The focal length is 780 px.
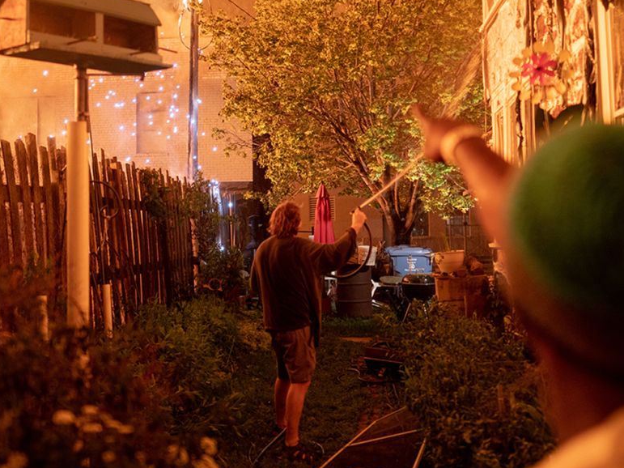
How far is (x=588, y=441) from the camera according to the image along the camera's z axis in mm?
921

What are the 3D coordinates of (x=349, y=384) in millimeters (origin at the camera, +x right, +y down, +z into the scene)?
(411, 1667, 8954)

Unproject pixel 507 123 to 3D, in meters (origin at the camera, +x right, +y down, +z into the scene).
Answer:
(2.53, -1.44, 10.16)

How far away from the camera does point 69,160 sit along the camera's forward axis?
4.08m

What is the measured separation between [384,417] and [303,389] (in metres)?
1.09

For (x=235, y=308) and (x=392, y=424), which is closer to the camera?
(x=392, y=424)

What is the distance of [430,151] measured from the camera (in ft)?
6.95

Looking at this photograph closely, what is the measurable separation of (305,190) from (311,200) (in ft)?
16.9

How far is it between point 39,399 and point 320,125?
1617cm

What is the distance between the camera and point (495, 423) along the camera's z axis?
4.64 meters

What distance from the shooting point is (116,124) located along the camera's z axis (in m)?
26.0

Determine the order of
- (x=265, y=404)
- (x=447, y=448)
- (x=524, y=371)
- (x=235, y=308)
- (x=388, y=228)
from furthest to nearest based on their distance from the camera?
(x=388, y=228), (x=235, y=308), (x=265, y=404), (x=524, y=371), (x=447, y=448)

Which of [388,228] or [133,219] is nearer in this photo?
[133,219]

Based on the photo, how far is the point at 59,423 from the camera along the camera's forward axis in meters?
2.39

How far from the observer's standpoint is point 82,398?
2680 mm

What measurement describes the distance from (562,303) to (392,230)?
699 inches

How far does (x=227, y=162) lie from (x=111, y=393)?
23.7 meters

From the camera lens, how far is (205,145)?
26082 mm

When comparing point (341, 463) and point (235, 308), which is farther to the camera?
point (235, 308)

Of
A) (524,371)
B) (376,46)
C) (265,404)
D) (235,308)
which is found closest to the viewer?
(524,371)

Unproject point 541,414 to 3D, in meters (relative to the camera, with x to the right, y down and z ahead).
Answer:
(1.24, 0.97, 4.39)

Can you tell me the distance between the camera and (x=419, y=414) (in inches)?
259

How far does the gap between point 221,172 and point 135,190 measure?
17.1 metres
